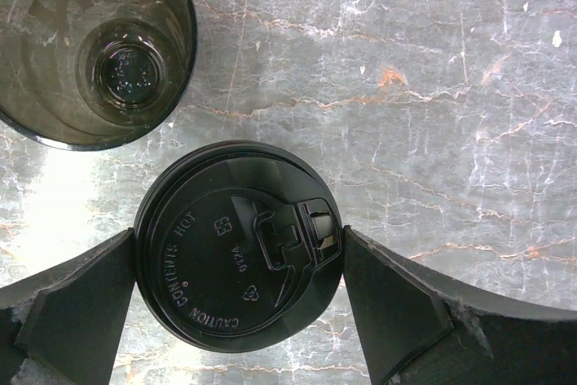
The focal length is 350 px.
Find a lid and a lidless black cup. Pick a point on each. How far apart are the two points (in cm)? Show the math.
Lid: at (238, 268), depth ≈ 13.6 cm
Lidless black cup: at (77, 65), depth ≈ 21.5 cm
Offset in the image plane ≈ 14.7 cm
Depth offset = 21.5 - 13.6 = 7.9 cm
Total distance = sqrt(offset in the image plane^2 + depth offset^2) = sqrt(14.7^2 + 7.9^2) = 16.7 cm
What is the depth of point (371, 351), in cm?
11.5
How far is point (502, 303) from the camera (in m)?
0.073
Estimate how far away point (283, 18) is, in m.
0.227
